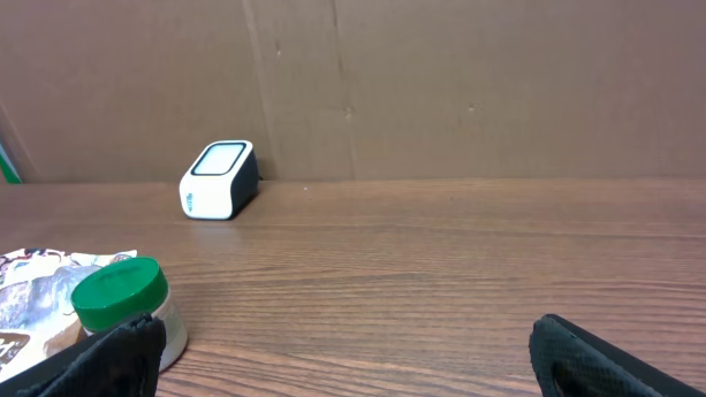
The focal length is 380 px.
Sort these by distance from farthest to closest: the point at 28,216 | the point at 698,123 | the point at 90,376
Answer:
the point at 28,216 → the point at 698,123 → the point at 90,376

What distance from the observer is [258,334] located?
351 mm

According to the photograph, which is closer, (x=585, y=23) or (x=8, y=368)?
(x=8, y=368)

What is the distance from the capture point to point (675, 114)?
50.3 centimetres

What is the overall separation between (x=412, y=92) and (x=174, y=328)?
1.460 ft

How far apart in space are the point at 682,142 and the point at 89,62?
0.985 metres

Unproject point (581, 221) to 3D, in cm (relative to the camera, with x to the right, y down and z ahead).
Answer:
(28.5, 2.9, 46.2)

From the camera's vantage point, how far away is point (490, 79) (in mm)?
538

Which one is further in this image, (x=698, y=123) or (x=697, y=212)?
(x=698, y=123)

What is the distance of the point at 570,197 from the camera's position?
0.519m

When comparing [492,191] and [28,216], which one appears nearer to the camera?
[492,191]

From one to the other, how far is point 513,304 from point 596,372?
0.304 m

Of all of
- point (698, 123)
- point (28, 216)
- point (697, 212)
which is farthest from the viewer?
point (28, 216)

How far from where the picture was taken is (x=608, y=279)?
1.196 ft

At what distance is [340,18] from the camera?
0.547 m

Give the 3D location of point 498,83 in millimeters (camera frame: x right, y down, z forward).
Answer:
(210, -167, 537)

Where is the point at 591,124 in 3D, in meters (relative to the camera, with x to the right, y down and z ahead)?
(0.344, -0.107, 0.533)

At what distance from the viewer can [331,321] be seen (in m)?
0.356

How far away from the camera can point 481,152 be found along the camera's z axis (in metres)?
0.588

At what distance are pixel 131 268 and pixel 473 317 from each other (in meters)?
0.306

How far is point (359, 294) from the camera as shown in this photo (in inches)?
15.26

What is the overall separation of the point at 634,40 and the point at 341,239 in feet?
1.507

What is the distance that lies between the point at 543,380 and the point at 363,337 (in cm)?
26.0
